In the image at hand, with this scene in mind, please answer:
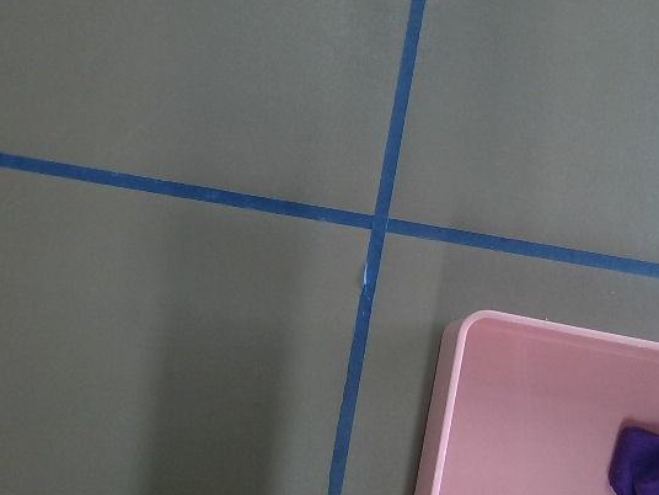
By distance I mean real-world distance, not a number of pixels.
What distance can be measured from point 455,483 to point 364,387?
0.091 m

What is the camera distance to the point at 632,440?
372mm

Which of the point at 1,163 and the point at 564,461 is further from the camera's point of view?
the point at 1,163

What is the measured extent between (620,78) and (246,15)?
27.5 centimetres

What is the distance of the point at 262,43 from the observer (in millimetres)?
418

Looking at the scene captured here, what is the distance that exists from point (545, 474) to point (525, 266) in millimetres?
145

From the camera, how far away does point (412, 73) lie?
41.2 cm

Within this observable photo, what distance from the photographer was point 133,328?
406mm

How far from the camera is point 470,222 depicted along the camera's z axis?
0.402 m

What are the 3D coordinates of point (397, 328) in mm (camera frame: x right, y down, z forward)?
(48, 57, 398)

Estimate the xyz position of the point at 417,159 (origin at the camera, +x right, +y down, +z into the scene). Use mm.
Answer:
(63, -63, 407)

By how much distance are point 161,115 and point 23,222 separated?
0.407 feet

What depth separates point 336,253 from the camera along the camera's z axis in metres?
0.404

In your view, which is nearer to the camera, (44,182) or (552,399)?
(552,399)

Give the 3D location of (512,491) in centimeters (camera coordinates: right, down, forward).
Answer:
(12.6, 16.9, 38.4)

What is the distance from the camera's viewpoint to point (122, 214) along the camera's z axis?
41.2cm

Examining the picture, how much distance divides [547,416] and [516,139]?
19.7cm

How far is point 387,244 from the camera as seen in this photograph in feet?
1.322

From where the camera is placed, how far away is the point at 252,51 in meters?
0.417

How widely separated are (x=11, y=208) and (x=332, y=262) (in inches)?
9.15
